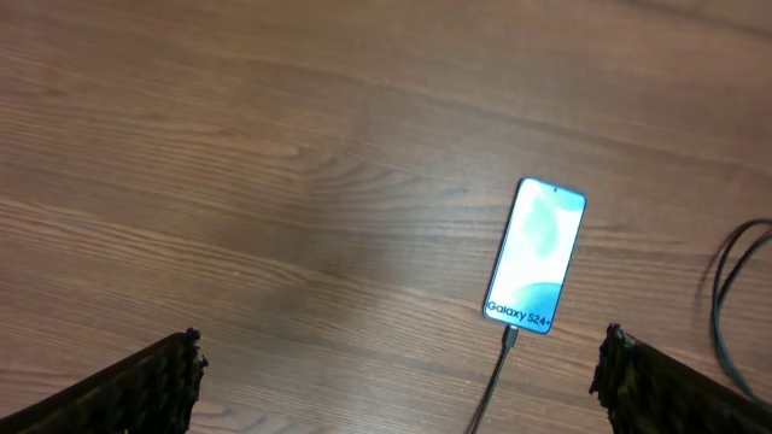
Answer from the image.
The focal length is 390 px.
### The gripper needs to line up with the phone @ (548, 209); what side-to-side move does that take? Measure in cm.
From here, 17 cm to the right.

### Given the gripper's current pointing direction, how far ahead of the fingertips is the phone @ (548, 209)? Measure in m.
Still 0.31 m.

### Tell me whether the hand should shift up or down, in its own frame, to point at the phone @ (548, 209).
It's down.

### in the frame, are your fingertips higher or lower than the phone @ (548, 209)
In the frame, the fingertips appear lower than the phone @ (548, 209).

